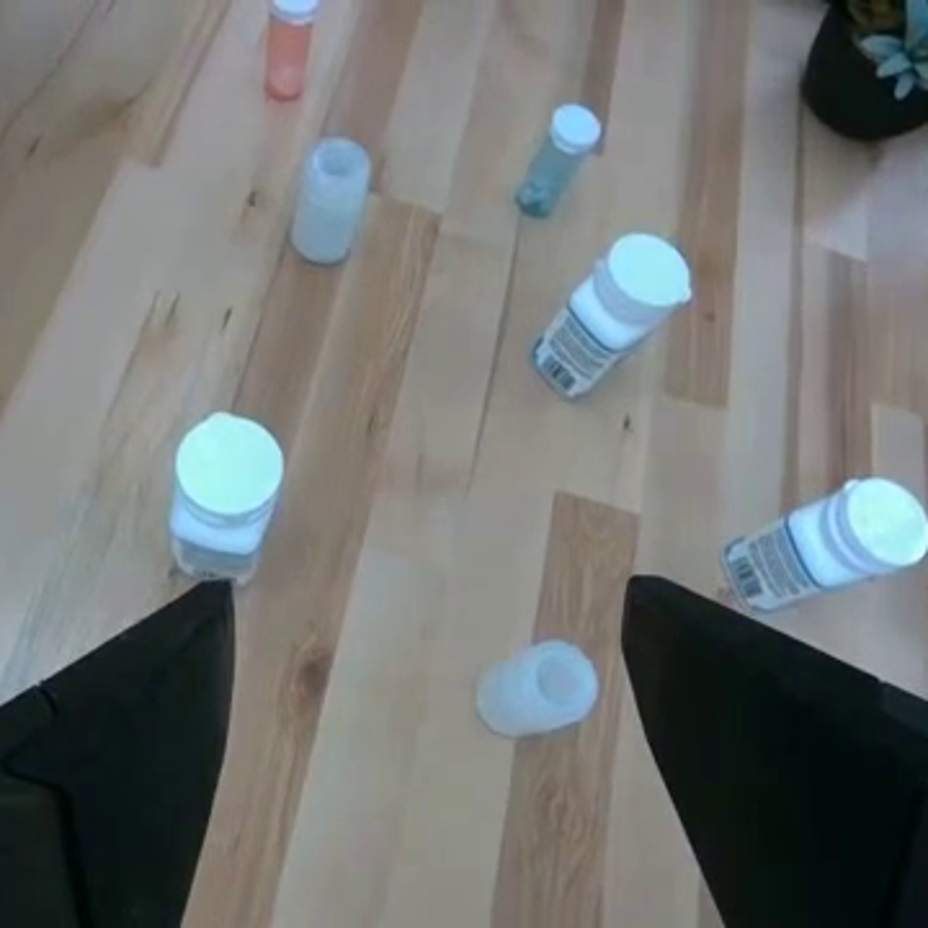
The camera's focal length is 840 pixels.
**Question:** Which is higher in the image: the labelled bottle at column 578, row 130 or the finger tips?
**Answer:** The labelled bottle at column 578, row 130

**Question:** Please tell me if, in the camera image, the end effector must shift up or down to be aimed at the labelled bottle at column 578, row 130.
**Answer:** Up

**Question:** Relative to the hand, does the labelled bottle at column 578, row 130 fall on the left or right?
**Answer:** Right

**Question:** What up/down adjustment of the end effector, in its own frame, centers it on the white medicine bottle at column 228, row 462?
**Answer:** 4.4 cm down

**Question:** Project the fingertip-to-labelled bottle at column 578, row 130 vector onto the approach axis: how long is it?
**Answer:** Roughly 36.8 cm

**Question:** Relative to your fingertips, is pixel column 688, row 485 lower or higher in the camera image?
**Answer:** Higher

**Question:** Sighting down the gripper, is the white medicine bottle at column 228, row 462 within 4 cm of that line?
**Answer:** No

